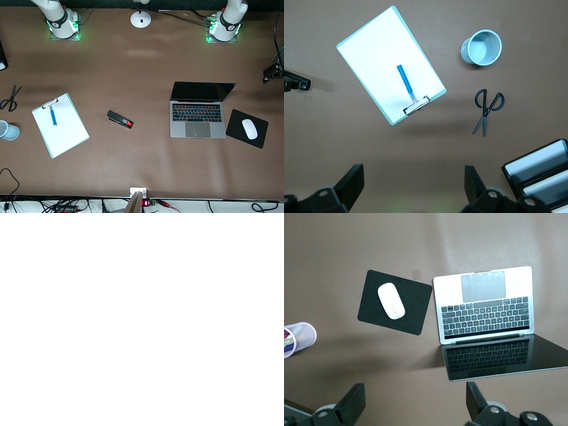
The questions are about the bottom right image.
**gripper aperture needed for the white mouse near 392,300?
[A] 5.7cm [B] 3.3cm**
A

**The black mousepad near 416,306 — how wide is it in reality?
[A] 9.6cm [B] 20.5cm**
B

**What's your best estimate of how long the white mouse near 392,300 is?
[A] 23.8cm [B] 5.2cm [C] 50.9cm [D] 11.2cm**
D

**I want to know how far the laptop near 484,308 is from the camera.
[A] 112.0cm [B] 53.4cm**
B

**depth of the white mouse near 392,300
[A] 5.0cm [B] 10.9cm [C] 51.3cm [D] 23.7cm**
C

